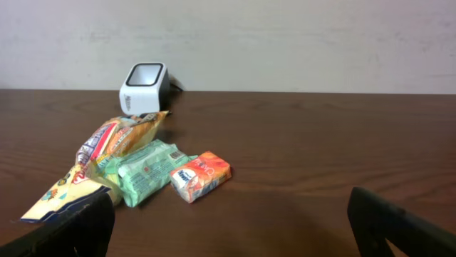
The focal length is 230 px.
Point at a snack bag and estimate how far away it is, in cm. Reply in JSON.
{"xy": [197, 177], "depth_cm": 29.7}
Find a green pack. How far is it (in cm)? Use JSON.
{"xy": [143, 168], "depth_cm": 30.7}
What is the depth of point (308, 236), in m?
0.254
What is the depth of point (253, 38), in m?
0.546
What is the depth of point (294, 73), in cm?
57.8
